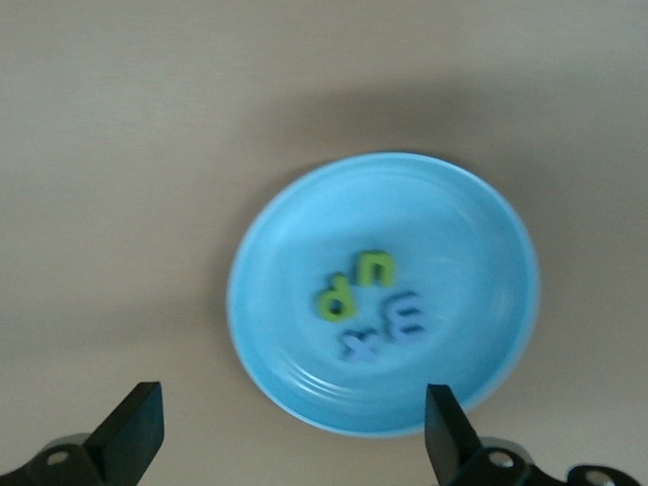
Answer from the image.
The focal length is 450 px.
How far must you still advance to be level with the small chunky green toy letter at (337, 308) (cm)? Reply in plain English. The approach depth from the fingertips to the small chunky green toy letter at (337, 308) is about 14.6 centimetres.
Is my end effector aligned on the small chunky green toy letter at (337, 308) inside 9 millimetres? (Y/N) N.
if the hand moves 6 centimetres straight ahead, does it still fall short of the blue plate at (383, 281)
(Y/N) Y.
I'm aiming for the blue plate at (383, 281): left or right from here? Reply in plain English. Measured against the claw, the blue plate at (383, 281) lies right.
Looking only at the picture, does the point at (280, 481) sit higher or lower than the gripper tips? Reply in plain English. In the picture, the point at (280, 481) appears lower than the gripper tips.
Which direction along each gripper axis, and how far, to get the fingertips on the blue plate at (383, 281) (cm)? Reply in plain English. Measured from the fingertips in the gripper frame, the blue plate at (383, 281) lies 5.1 centimetres to the right, 2.3 centimetres up and 13.9 centimetres forward.
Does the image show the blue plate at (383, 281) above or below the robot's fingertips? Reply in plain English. The blue plate at (383, 281) appears above the robot's fingertips in the image.
